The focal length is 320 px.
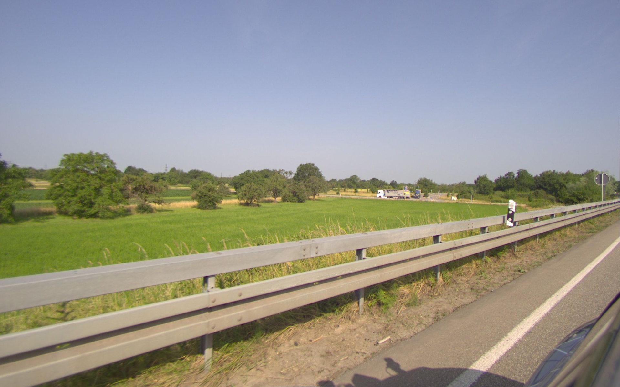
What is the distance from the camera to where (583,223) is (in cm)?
1388

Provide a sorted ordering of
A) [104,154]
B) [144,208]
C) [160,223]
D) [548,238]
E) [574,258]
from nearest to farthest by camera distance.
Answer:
1. [574,258]
2. [548,238]
3. [160,223]
4. [104,154]
5. [144,208]

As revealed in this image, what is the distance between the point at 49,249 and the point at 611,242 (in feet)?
104

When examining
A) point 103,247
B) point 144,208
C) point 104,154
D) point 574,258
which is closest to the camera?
point 574,258

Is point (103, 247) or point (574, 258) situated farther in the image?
point (103, 247)

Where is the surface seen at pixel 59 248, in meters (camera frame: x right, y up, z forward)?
(-18.64, -4.25, 24.24)

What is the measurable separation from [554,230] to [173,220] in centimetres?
4179

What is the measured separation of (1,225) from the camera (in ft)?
116

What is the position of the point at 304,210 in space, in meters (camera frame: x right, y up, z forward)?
(-0.16, -4.26, 68.97)

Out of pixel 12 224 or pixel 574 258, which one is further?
pixel 12 224

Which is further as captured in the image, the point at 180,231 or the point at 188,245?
the point at 180,231

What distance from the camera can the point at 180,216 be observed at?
4898 centimetres

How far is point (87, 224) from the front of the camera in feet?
122

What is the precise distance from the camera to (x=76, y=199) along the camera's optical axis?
4357 cm

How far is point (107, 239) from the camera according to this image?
27.8 meters

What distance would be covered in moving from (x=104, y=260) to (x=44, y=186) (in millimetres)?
32965

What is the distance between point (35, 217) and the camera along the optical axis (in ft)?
140

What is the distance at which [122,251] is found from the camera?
25.1 meters

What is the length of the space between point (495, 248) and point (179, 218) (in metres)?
45.1

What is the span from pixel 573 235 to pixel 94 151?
53168mm

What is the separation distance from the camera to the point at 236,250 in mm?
27186

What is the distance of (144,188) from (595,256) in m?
62.3

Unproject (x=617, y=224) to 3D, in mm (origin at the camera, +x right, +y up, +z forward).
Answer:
(13484, -1454, 13865)
